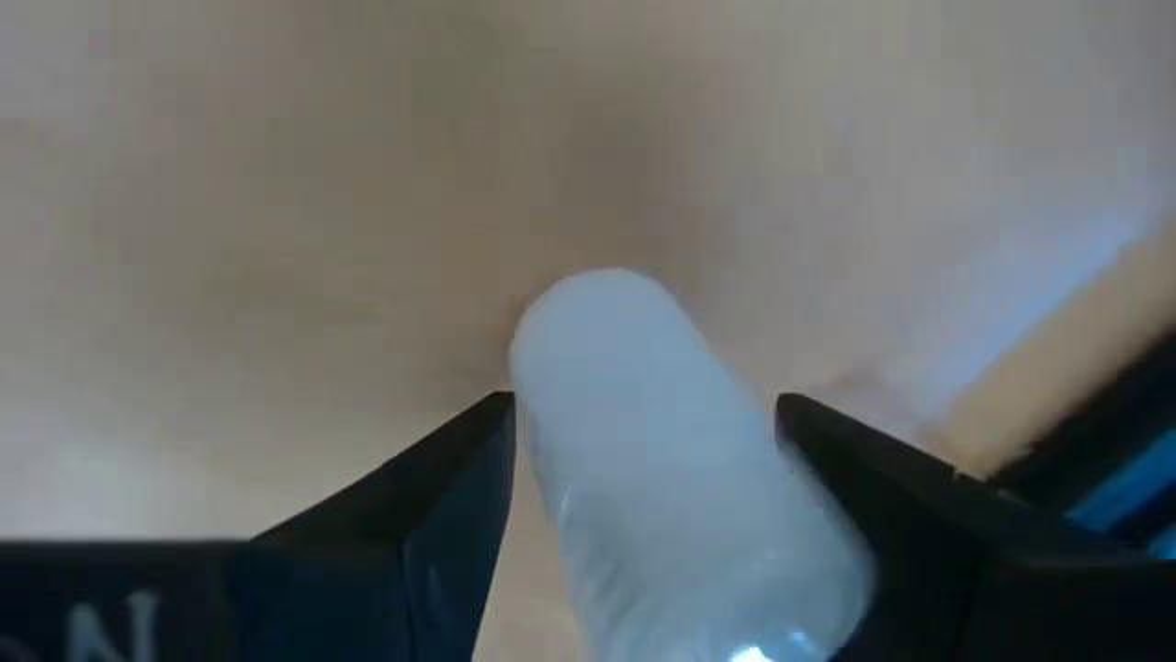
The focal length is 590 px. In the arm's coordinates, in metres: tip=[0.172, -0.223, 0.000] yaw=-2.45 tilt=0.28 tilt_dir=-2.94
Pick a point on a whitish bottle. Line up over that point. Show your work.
Whitish bottle: at (642, 458)
Where the gripper would land: (651, 429)
Gap right in the image: about -0.008 m
Gap up in the image: about 0.011 m (measured parallel to the ground, though from here the point appears below the landing spot)
Image right, in the arm's axes = (cos(yaw), sin(yaw)) = (cos(-2.45), sin(-2.45)) = (-0.770, -0.638)
Image up, in the arm's axes = (-sin(yaw), cos(yaw)) = (0.638, -0.770)
Move = gap right * image right + gap up * image up = -0.008 * (-0.770, -0.638) + 0.011 * (0.638, -0.770) = (0.013, -0.003) m
New position = tip + move = (0.172, -0.223) + (0.013, -0.003) = (0.185, -0.226) m
Length of the move = sqrt(0.013^2 + (-0.003)^2) = 0.013 m
Already lined up (within 0.02 m)? 0.013 < 0.02, so yes
